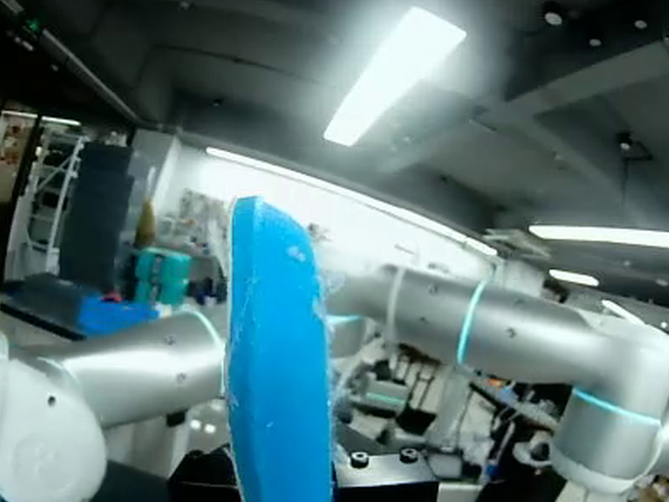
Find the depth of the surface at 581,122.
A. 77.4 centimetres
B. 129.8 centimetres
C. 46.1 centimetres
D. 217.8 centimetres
D. 217.8 centimetres
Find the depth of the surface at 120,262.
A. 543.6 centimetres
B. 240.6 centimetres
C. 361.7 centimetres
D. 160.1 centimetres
D. 160.1 centimetres
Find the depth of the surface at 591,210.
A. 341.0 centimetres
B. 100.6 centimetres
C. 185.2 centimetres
A. 341.0 centimetres
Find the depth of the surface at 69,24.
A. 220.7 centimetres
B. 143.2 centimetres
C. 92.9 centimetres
A. 220.7 centimetres
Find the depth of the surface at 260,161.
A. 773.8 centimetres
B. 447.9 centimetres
B. 447.9 centimetres
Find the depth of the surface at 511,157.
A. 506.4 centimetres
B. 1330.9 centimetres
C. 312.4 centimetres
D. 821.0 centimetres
C. 312.4 centimetres
